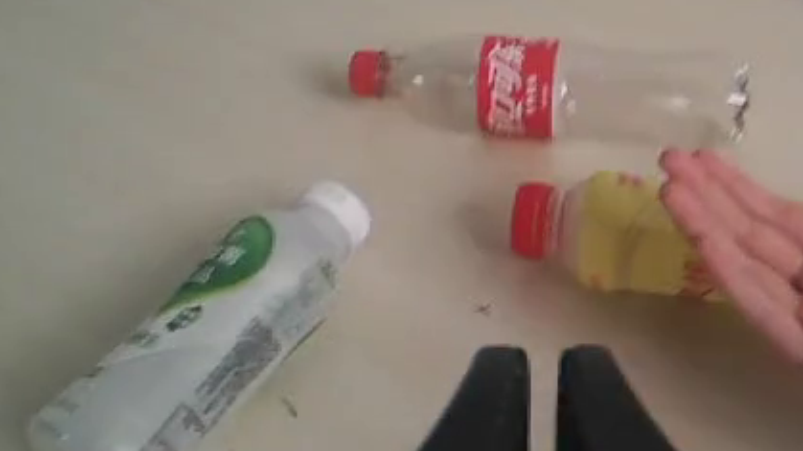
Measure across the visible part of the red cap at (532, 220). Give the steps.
True span ≈ 3.9 cm
Edge pixels: (528, 258), (537, 183)
Apparent span = √((537 − 528)² + (258 − 183)²) = 76 px
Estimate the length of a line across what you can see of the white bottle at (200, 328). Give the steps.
True span ≈ 5.4 cm
Edge pixels: (170, 298), (257, 385)
Apparent span = √((257 − 170)² + (385 − 298)²) = 123 px
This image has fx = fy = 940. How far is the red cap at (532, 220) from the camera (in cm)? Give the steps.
Distance = focal length × true span ÷ apparent span = 940 × 3.9 ÷ 76 = 48.2 cm
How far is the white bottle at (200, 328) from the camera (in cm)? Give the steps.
Distance = focal length × true span ÷ apparent span = 940 × 5.4 ÷ 123 = 41.3 cm
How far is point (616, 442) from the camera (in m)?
0.09
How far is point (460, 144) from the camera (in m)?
0.59
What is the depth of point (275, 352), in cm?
43.4
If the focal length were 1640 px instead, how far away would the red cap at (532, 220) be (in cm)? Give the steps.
Distance = focal length × true span ÷ apparent span = 1640 × 3.9 ÷ 76 = 84.2 cm
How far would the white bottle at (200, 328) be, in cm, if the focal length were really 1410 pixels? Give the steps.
Distance = focal length × true span ÷ apparent span = 1410 × 5.4 ÷ 123 = 61.9 cm
